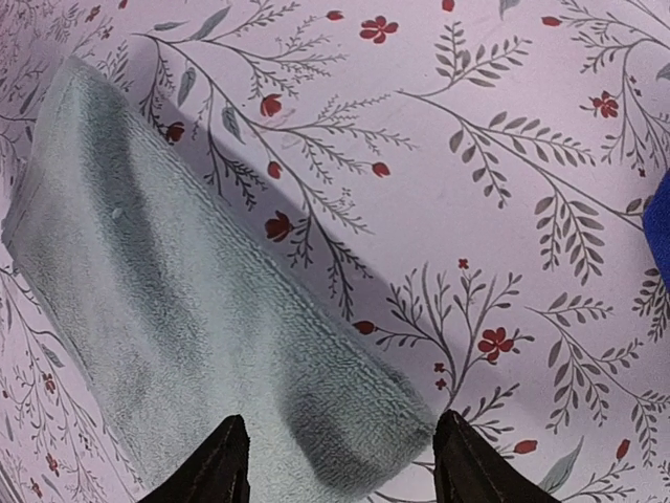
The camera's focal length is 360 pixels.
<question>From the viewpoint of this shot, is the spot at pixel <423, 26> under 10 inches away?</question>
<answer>Yes.</answer>
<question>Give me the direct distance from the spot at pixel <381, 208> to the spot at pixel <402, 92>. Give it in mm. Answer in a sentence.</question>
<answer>As the crow flies, the spot at pixel <381, 208> to the spot at pixel <402, 92> is 50 millimetres.</answer>
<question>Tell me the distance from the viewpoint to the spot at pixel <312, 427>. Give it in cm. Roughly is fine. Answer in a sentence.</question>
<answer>The range from the camera to the spot at pixel <312, 427> is 12 centimetres.</answer>
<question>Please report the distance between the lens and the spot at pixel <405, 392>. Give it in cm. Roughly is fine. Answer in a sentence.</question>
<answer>From the lens, the spot at pixel <405, 392> is about 11 centimetres away.</answer>
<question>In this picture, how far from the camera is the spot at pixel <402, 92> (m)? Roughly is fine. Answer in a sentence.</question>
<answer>The estimated depth of the spot at pixel <402, 92> from the camera is 0.14 metres.</answer>
